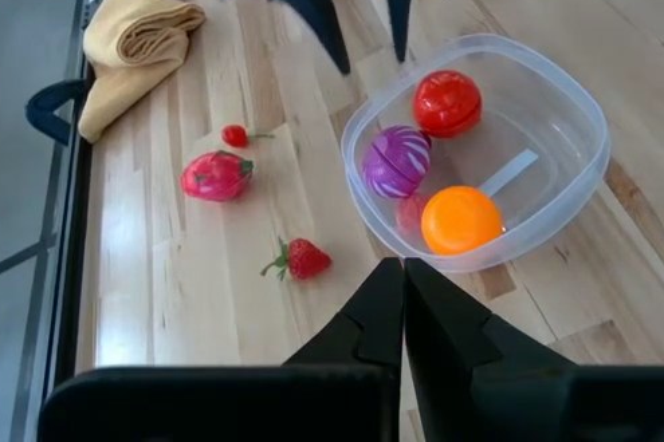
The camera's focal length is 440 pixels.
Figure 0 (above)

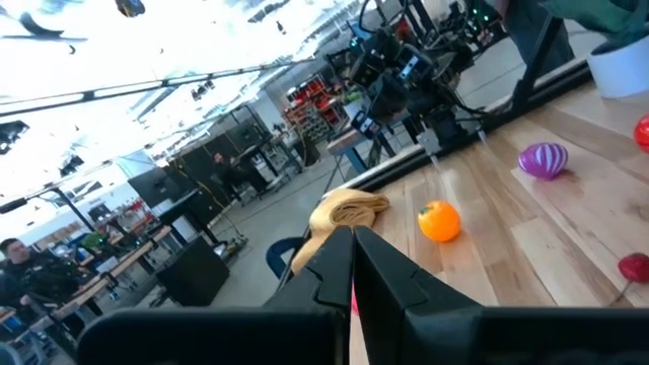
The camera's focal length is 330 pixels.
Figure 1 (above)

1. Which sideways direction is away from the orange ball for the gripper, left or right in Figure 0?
left
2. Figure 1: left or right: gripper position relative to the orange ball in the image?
left
